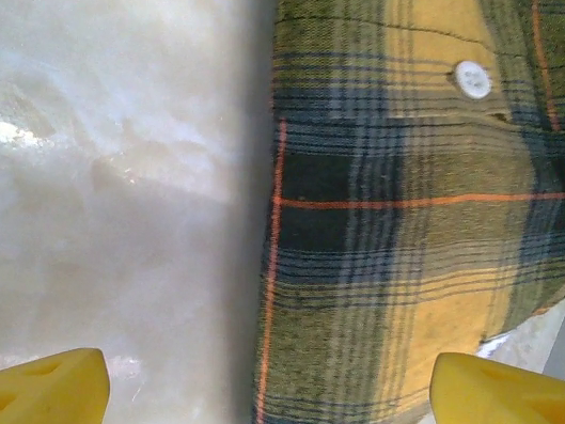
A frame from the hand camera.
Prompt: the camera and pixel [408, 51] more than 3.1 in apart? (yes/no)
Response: yes

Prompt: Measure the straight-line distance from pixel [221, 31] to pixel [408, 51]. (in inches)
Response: 2.2 in

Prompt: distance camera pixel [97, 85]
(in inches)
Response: I'd say 3.9 in.

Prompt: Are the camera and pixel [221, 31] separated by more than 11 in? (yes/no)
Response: no

